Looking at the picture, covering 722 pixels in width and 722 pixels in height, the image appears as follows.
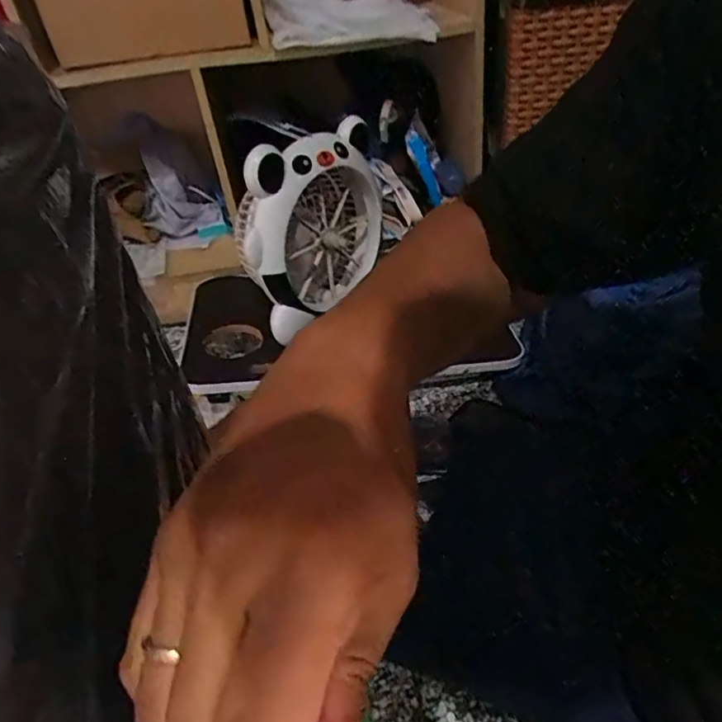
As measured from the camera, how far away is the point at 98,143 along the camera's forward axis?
86.5cm

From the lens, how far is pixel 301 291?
2.473 feet

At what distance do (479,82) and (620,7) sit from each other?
231 millimetres

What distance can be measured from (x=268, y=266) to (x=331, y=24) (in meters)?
0.375

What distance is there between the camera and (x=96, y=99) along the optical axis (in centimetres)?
75.3

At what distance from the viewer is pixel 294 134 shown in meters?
0.916

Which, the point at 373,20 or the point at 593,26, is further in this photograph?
the point at 373,20

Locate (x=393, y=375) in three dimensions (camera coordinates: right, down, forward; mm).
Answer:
(12, 6, 220)

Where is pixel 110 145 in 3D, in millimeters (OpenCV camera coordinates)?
(-382, -327, 884)

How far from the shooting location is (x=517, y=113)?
70.7cm

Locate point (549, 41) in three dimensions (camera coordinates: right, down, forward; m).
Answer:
(0.216, -0.367, 0.656)

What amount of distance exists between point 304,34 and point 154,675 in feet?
2.634

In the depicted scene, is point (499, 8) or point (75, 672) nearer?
point (75, 672)

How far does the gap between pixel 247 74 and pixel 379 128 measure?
231 millimetres

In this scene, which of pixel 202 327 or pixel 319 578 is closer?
pixel 319 578

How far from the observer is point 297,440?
0.581 ft

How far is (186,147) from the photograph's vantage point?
101.9 cm

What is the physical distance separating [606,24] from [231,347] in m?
0.624

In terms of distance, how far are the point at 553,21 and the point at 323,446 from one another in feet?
2.178

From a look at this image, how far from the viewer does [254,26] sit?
755 mm

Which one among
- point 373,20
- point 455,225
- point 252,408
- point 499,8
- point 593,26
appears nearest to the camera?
point 252,408

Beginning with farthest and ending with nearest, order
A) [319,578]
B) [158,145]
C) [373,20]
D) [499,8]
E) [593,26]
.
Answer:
[158,145] → [373,20] → [499,8] → [593,26] → [319,578]

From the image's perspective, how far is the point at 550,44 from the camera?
657 millimetres
